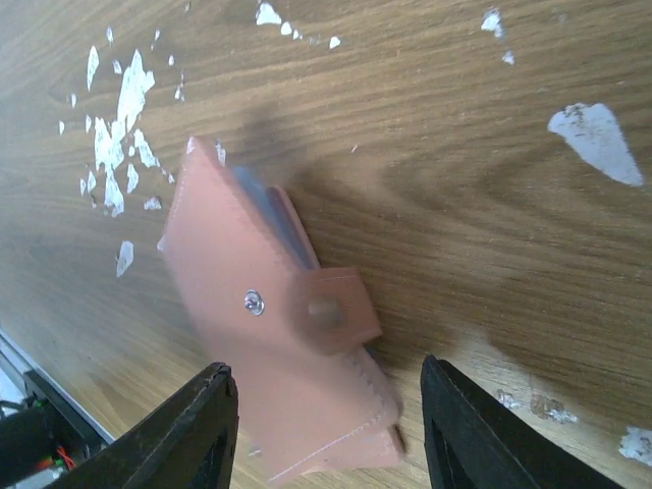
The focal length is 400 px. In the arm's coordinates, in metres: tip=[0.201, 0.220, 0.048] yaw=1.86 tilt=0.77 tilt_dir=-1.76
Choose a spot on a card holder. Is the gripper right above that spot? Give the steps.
Card holder: at (320, 408)
Going straight down, the gripper lands at: (409, 338)
Offset right in the image ≈ -0.016 m
Offset up in the image ≈ -0.018 m
Image right, in the arm's axes = (cos(yaw), sin(yaw)) = (cos(1.86), sin(1.86)) = (-0.285, 0.958)
Image up, in the arm's axes = (-sin(yaw), cos(yaw)) = (-0.958, -0.285)
Move = offset right · image right + offset up · image up = -0.016 · (-0.285, 0.958) + (-0.018) · (-0.958, -0.285) = (0.022, -0.010) m
Goal = tip + move = (0.201, 0.220) + (0.022, -0.010) = (0.223, 0.210) m
Distance to move = √(0.022² + (-0.010)²) = 0.024 m
Lined up (within 0.02 m)? 0.024 ≥ 0.02, so no
